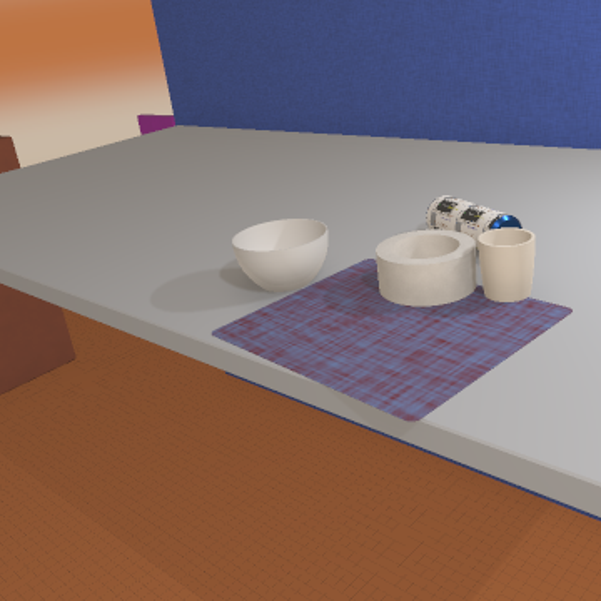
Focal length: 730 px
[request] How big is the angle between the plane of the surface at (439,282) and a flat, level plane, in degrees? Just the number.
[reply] 90
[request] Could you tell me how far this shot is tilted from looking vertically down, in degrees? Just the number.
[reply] 67
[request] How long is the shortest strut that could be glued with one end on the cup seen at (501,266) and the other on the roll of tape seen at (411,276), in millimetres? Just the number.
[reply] 8
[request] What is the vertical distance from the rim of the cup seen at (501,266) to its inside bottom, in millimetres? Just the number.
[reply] 59
